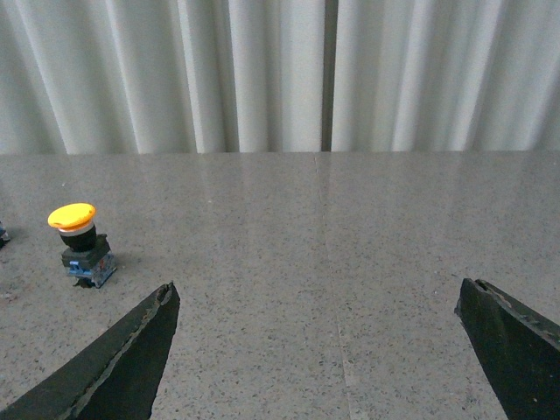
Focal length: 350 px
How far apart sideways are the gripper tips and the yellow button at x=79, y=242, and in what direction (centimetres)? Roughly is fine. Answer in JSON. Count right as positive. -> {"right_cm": -19}
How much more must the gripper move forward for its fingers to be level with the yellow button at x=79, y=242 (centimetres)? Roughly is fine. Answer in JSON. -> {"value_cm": 19}
